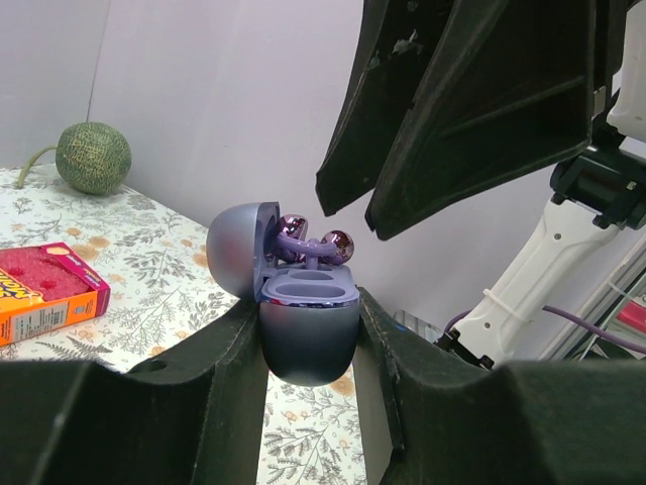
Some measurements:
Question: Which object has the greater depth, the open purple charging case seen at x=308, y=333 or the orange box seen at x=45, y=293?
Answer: orange box

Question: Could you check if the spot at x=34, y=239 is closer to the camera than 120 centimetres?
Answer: yep

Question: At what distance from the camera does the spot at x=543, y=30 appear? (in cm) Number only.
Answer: 12.2

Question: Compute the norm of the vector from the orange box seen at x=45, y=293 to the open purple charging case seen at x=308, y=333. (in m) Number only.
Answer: 0.421

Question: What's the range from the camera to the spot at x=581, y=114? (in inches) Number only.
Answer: 5.0

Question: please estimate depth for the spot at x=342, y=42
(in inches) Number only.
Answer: 26.1

